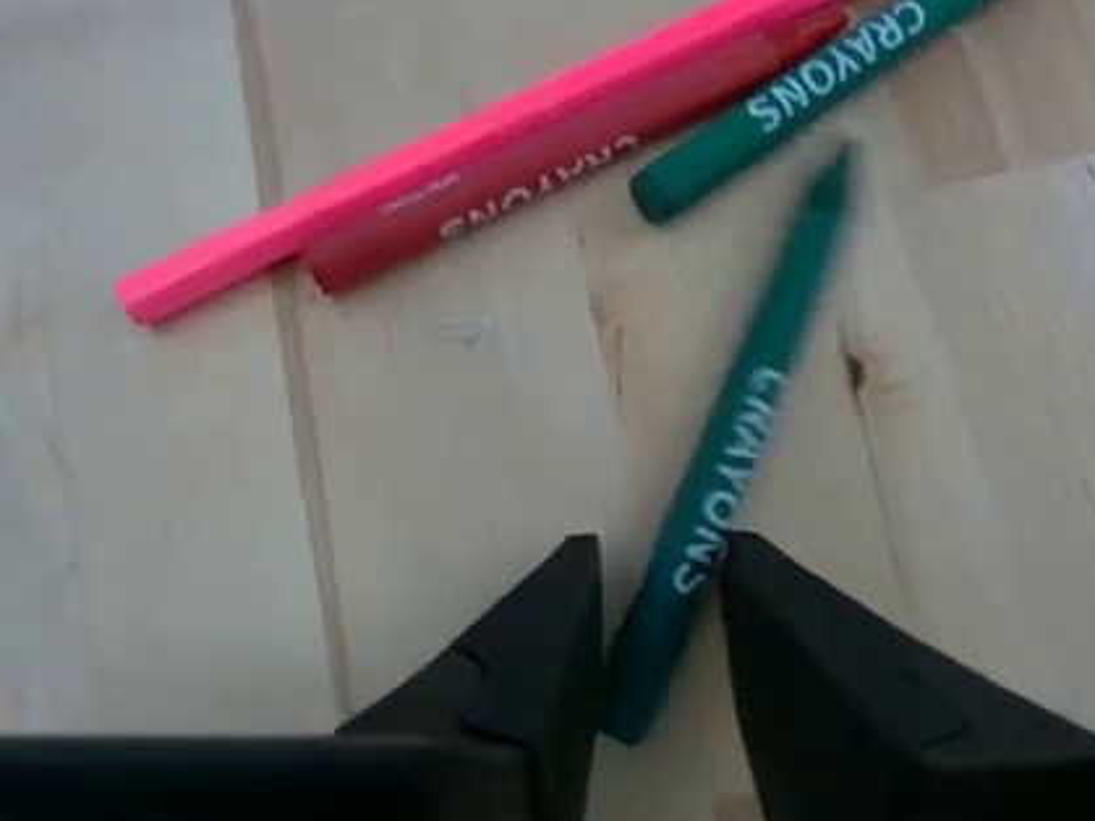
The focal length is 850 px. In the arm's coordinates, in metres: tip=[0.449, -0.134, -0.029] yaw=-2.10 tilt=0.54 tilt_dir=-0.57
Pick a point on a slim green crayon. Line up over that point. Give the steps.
Slim green crayon: at (652, 636)
Spot straight below the gripper: (668, 582)
Offset right in the picture ≈ -0.003 m
Offset up in the picture ≈ -0.006 m
Picture right, in the arm's axes = (cos(yaw), sin(yaw)) = (cos(-2.10), sin(-2.10)) = (-0.505, -0.863)
Picture up, in the arm's axes = (-sin(yaw), cos(yaw)) = (0.863, -0.505)
Move = offset right * picture right + offset up * picture up = -0.003 * (-0.505, -0.863) + (-0.006) * (0.863, -0.505) = (-0.004, 0.006) m
New position = tip + move = (0.449, -0.134) + (-0.004, 0.006) = (0.445, -0.128) m
Length of the move = sqrt((-0.004)^2 + 0.006^2) = 0.007 m
Already lined up (within 0.02 m)? 0.007 < 0.02, so yes
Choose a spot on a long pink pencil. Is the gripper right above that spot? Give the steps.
Long pink pencil: at (395, 179)
Spot straight below the gripper: (668, 582)
Offset right in the picture ≈ -0.036 m
Offset up in the picture ≈ 0.052 m
Picture right, in the arm's axes = (cos(yaw), sin(yaw)) = (cos(-2.10), sin(-2.10)) = (-0.505, -0.863)
Picture up, in the arm's axes = (-sin(yaw), cos(yaw)) = (0.863, -0.505)
Move = offset right * picture right + offset up * picture up = -0.036 * (-0.505, -0.863) + 0.052 * (0.863, -0.505) = (0.063, 0.005) m
New position = tip + move = (0.449, -0.134) + (0.063, 0.005) = (0.512, -0.129) m
Length of the move = sqrt(0.063^2 + 0.005^2) = 0.063 m
Lined up (within 0.02 m)? 0.063 >= 0.02, so no
